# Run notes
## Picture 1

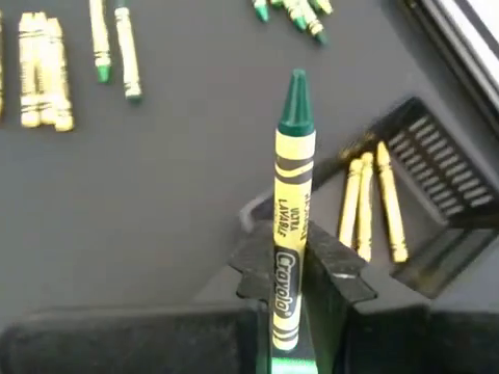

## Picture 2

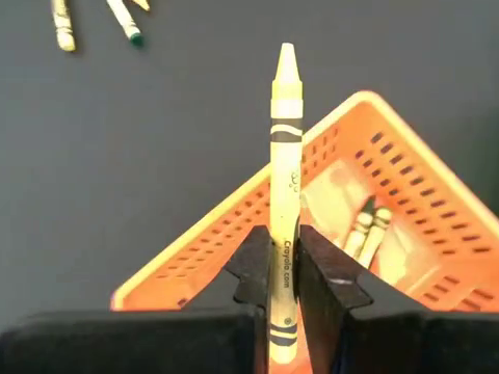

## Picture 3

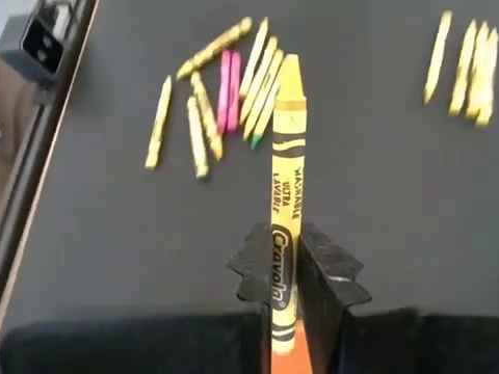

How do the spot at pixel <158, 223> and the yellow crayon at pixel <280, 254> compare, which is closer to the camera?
the yellow crayon at pixel <280, 254>
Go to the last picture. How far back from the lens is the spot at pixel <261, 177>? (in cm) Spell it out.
twenty-nine centimetres
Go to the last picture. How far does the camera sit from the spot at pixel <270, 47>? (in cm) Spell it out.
thirty-three centimetres
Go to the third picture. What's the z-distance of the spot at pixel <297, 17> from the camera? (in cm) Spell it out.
thirty-four centimetres
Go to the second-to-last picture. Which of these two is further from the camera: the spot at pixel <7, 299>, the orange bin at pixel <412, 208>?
the spot at pixel <7, 299>
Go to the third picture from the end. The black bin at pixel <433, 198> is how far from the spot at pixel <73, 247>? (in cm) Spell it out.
twenty-seven centimetres
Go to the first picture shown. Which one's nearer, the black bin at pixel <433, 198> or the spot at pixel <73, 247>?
the spot at pixel <73, 247>
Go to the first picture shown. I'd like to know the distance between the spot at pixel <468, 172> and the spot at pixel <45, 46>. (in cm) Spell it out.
thirty-two centimetres
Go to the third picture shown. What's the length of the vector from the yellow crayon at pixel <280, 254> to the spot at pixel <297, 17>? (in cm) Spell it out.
thirty-one centimetres
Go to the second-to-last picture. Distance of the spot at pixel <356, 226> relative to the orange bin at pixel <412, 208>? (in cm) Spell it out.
three centimetres
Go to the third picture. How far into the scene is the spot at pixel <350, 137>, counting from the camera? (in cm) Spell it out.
twenty-nine centimetres
